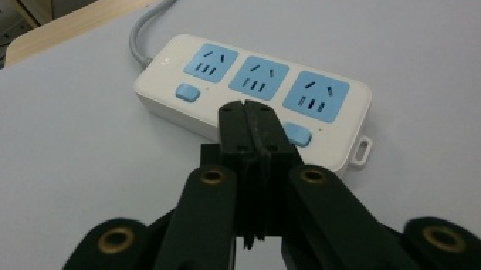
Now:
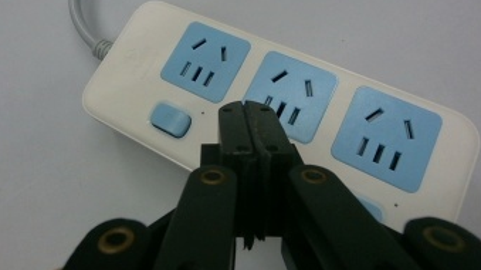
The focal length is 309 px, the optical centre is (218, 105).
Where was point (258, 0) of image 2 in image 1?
[250, 39]
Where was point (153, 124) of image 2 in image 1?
[176, 95]
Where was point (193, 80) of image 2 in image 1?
[203, 72]
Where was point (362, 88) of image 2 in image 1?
[303, 72]
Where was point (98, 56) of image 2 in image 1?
[143, 66]
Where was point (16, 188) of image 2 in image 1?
[79, 149]
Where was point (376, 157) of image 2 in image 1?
[310, 105]
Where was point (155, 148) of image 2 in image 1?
[176, 108]
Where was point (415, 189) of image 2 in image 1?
[331, 121]
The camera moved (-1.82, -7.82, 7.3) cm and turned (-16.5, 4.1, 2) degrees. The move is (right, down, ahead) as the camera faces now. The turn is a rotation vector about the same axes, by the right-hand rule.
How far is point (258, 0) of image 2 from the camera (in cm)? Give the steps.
Match in image 1: (250, 39)
Lens distortion: small
Without the rotation = (250, 39) rotated by (16.5, -4.1, -2) degrees = (226, -63)
Parallax in y = -63 - 0 = -63 px
Pixels from centre = -63 - 105 = -168 px
Depth = (focal length * move down - pixels from centre * move ahead) / parallax = (309 * (-7.82) - (-168) * 7.3) / (-63) = (-2416.38 - (-1226.4)) / (-63) = -1189.98 / (-63) = 18.9 cm
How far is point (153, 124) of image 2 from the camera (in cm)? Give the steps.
Match in image 1: (176, 95)
Lens distortion: small
Without the rotation = (176, 95) rotated by (16.5, -4.1, -2) degrees = (148, 4)
Parallax in y = 4 - 124 = -120 px
Pixels from centre = 4 - 105 = -101 px
Depth = (focal length * move down - pixels from centre * move ahead) / parallax = (309 * (-7.82) - (-101) * 7.3) / (-120) = (-2416.38 - (-737.3)) / (-120) = -1679.08 / (-120) = 14.0 cm
